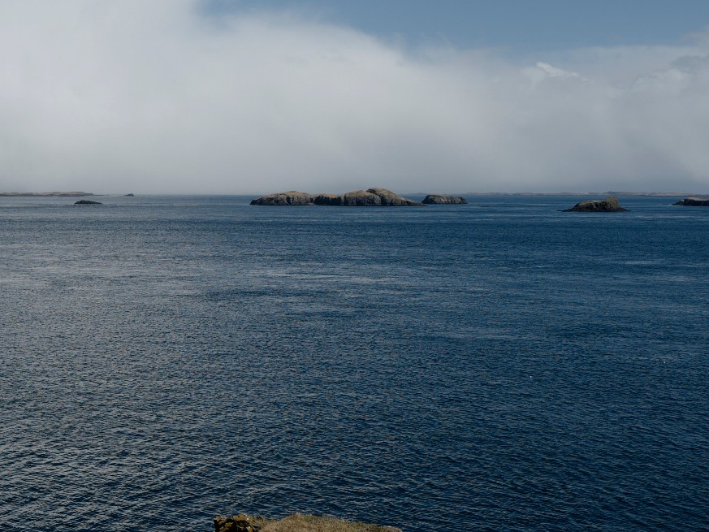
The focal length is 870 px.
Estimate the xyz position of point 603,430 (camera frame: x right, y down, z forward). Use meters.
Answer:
(19.77, 13.46, 69.62)

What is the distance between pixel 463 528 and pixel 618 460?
16.9 meters

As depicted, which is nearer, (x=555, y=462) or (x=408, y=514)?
(x=408, y=514)

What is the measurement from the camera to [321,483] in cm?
5725

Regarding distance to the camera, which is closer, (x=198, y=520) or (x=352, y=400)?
(x=198, y=520)

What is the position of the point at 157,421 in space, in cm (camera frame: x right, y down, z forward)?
(-1663, 1320, 7084)

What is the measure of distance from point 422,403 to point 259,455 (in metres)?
19.1

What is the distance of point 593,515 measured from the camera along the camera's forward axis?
54189 millimetres

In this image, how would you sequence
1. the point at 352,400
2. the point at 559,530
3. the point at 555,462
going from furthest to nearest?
the point at 352,400 → the point at 555,462 → the point at 559,530

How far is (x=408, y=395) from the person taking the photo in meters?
78.9

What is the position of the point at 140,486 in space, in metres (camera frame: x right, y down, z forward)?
(-14.74, 15.22, 57.33)

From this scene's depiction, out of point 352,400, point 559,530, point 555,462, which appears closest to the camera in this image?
point 559,530

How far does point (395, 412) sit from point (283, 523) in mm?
33585

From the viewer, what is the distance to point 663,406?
7633cm

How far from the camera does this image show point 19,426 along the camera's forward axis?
2699 inches

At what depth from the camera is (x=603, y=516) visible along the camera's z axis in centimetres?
5407

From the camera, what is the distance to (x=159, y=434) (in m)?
67.6

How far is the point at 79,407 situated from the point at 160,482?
65.9 ft

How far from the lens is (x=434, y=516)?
175 feet

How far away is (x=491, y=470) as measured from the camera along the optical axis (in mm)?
61180

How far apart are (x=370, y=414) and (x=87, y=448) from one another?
23.6m

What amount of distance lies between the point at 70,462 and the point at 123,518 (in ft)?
36.3
